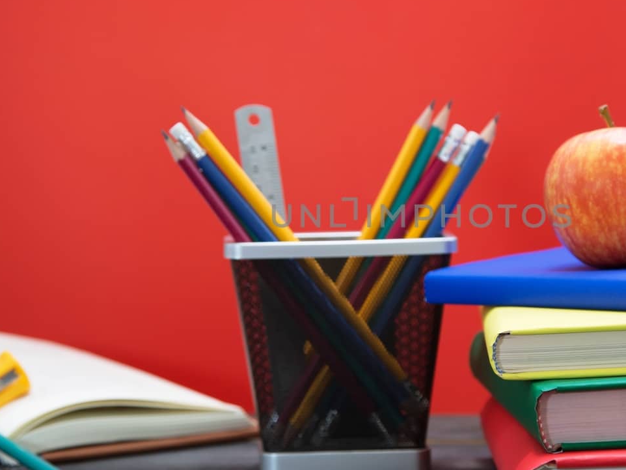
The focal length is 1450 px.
wondering how long the yellow pencil @ column 397, row 263 is
I need it in cm. Write numbers in words.
eighteen centimetres

What distance is the yellow pencil @ column 397, row 263 from the camera at? I need it in cm. Write numbers in words.
seventy-three centimetres

